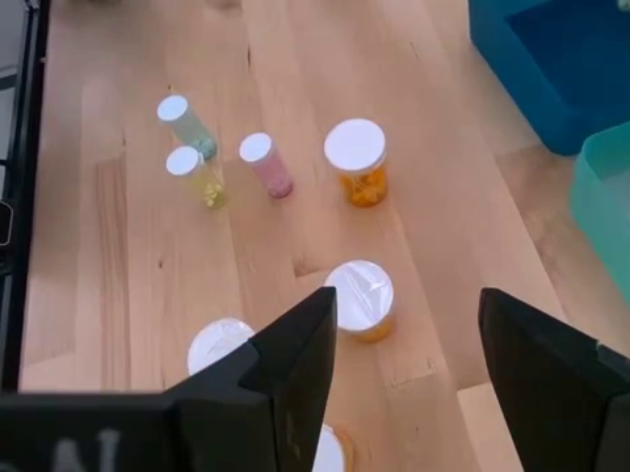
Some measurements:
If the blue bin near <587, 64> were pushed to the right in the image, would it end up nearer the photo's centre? no
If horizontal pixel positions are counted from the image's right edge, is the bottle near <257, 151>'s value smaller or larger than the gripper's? larger
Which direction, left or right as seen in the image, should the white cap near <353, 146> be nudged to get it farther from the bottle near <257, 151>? right
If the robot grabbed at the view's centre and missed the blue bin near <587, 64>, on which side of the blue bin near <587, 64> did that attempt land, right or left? left
